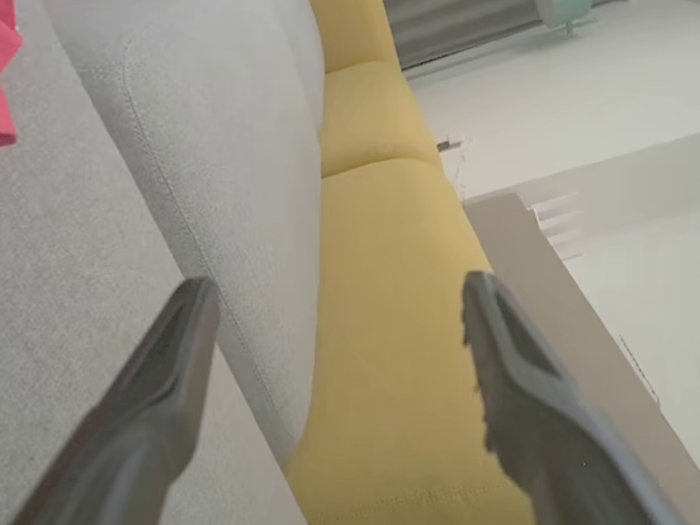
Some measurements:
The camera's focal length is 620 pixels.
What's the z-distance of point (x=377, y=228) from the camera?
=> 138.3 centimetres
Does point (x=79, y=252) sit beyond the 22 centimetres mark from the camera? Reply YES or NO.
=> YES
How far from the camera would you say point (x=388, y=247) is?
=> 130.0 centimetres
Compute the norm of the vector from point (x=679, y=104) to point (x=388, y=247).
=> 155.0 centimetres
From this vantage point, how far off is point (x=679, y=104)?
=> 223.5 centimetres
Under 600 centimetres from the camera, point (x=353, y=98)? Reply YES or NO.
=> YES
